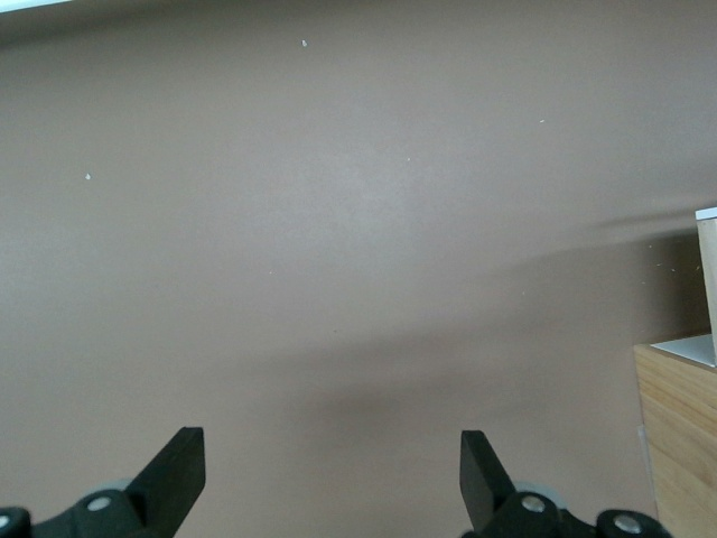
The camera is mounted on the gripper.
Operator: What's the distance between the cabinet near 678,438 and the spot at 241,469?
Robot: ~530 mm
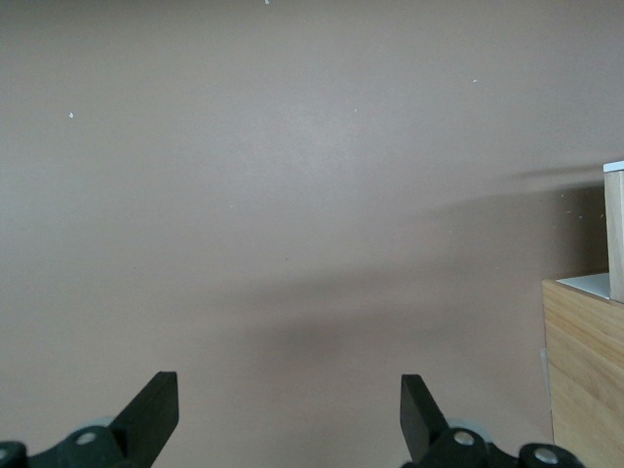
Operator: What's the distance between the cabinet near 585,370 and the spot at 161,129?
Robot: ~662 mm
